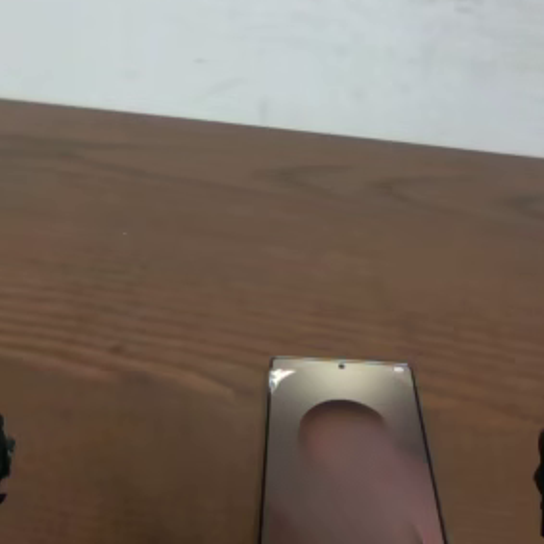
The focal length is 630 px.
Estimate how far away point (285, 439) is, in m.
0.298
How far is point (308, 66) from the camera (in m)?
0.582
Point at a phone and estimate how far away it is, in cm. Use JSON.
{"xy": [352, 519], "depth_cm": 26.5}
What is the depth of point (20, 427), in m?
0.290
